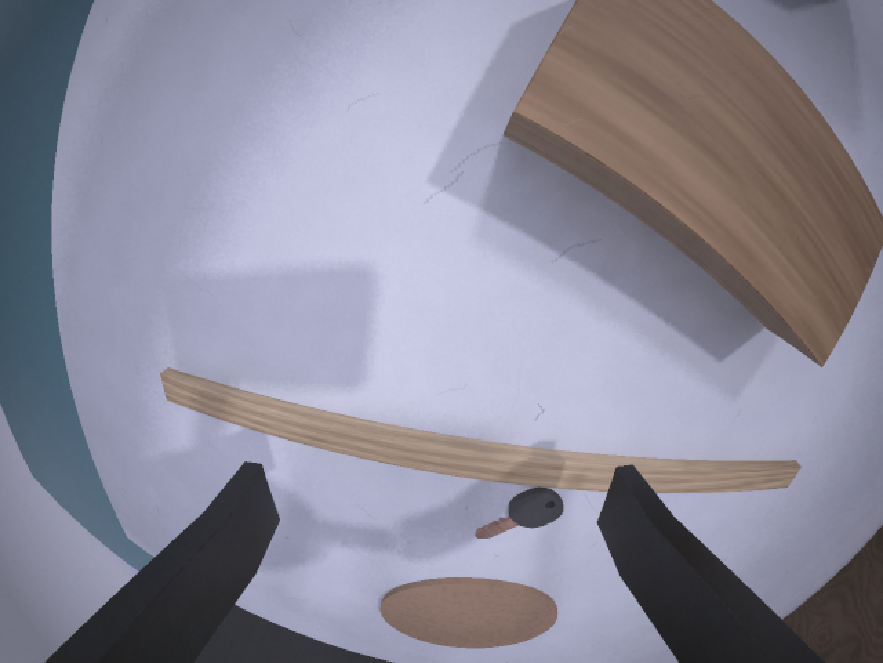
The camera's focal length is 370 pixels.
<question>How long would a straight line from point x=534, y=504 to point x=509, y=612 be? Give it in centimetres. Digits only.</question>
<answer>10</answer>
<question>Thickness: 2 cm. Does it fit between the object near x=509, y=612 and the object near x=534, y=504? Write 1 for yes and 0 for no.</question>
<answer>1</answer>
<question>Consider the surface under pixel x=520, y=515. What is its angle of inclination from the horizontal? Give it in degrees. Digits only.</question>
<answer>1</answer>
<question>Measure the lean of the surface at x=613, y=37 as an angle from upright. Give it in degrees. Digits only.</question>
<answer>90</answer>
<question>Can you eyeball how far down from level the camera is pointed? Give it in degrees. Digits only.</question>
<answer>67</answer>
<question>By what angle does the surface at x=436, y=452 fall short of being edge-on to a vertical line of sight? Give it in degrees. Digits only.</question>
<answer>90</answer>
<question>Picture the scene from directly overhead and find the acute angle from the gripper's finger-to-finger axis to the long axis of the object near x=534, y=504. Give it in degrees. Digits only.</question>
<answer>41</answer>
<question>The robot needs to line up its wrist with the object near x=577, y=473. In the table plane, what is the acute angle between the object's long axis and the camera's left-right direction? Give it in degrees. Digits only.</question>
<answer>8</answer>
